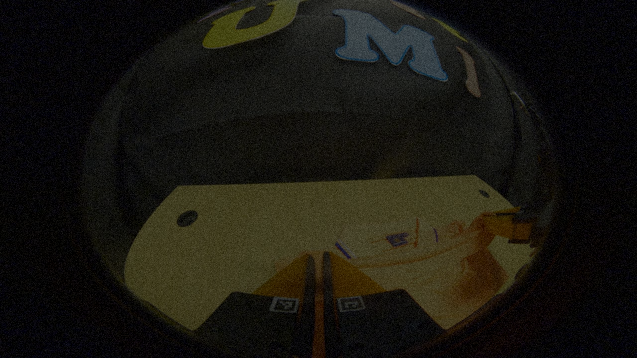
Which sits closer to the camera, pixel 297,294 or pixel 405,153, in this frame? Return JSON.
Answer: {"result": "pixel 297,294"}
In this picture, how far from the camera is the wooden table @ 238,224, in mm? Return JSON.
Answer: {"result_mm": 256}
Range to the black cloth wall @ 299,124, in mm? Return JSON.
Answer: {"result_mm": 357}
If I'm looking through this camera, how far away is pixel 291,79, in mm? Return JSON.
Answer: {"result_mm": 296}
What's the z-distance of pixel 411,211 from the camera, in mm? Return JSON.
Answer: {"result_mm": 284}
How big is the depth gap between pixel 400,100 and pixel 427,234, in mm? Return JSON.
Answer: {"result_mm": 116}
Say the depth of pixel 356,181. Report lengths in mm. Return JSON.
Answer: {"result_mm": 391}
